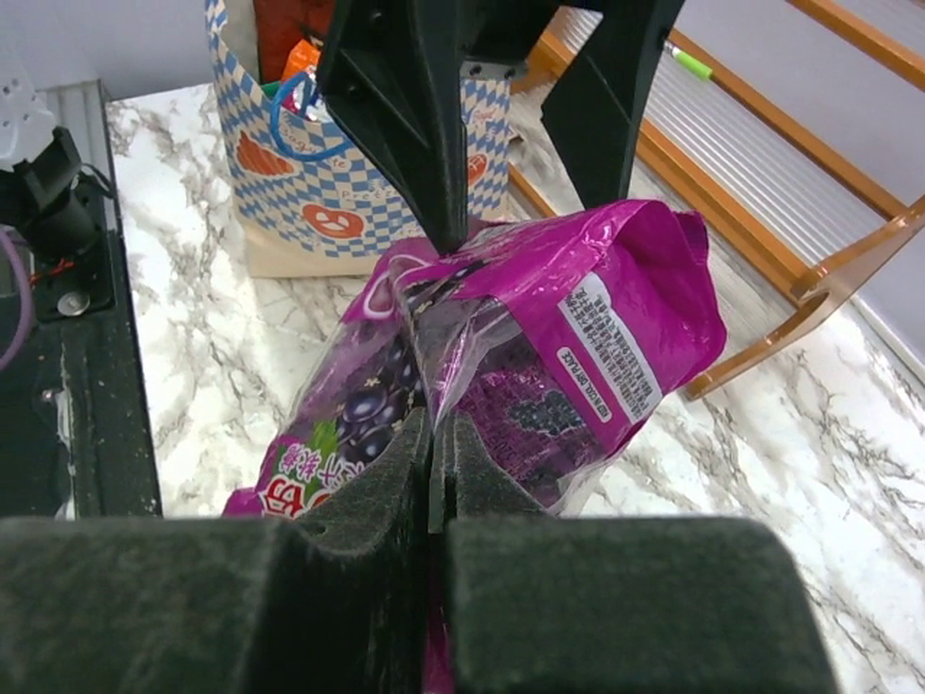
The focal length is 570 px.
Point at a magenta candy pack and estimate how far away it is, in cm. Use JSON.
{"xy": [557, 328], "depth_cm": 14.1}
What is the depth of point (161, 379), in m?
0.534
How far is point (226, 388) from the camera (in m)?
0.533
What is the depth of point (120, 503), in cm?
47.3
